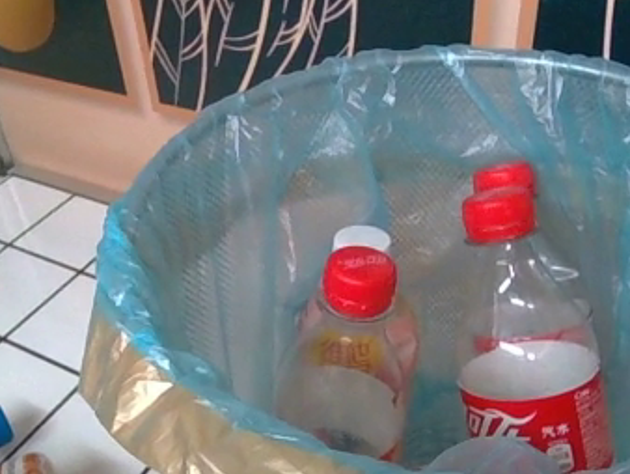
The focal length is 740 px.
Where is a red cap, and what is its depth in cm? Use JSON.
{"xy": [358, 273], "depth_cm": 29.6}
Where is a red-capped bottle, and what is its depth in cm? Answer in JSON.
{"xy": [530, 381], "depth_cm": 31.6}
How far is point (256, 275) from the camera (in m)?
0.344
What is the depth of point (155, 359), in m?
0.210
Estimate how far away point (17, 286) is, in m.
0.698
